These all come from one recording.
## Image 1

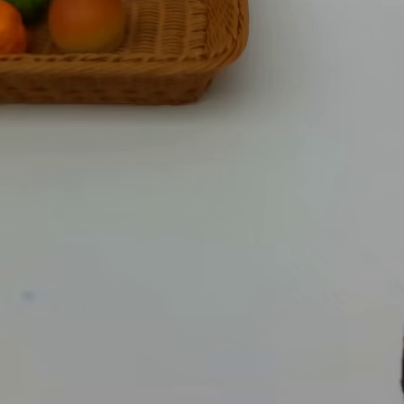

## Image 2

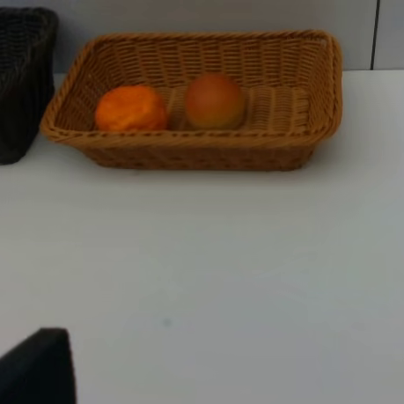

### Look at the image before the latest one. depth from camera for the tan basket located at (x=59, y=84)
The tan basket located at (x=59, y=84) lies at roughly 20.9 inches from the camera.

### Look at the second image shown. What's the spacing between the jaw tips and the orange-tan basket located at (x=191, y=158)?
Measured from the fingertips, the orange-tan basket located at (x=191, y=158) is 16.9 inches away.

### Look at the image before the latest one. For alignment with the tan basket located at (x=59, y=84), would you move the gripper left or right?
Relative to the gripper, the tan basket located at (x=59, y=84) is on the left.

